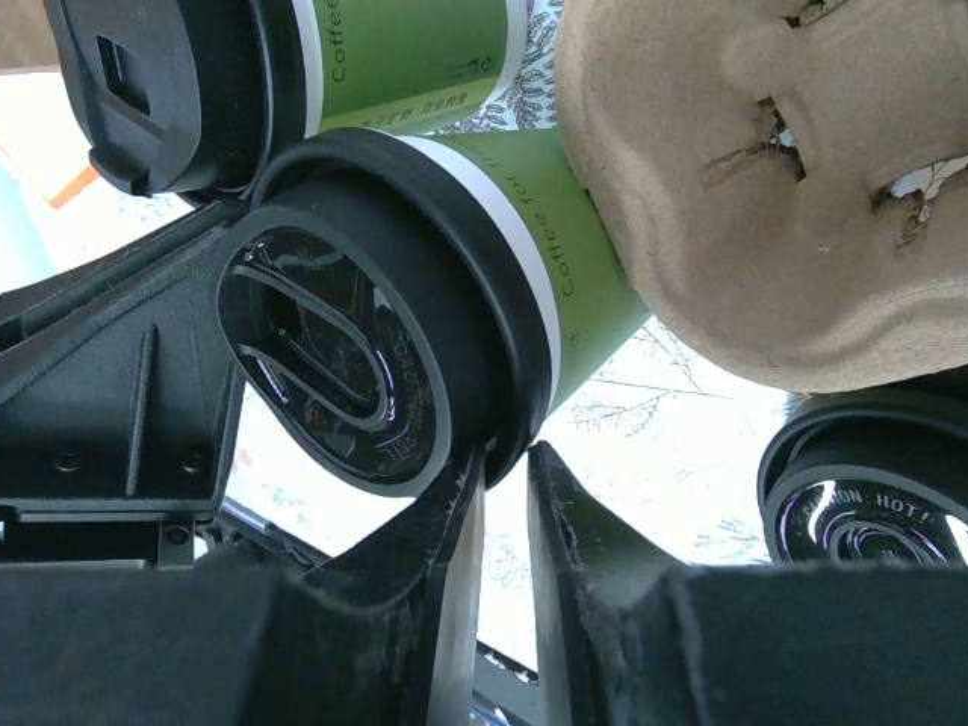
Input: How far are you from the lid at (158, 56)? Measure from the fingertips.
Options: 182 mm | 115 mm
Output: 115 mm
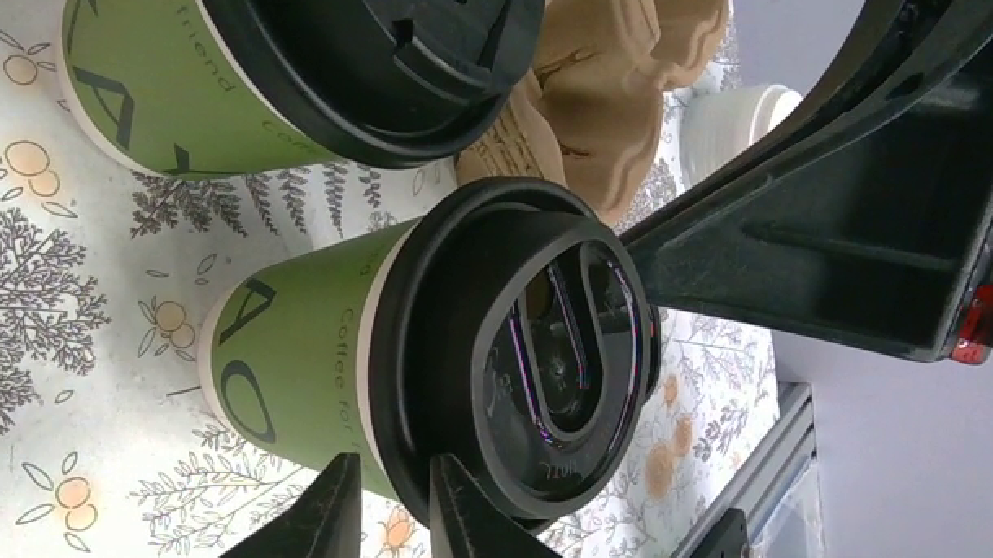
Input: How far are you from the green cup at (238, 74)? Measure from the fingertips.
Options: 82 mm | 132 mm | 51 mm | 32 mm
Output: 82 mm
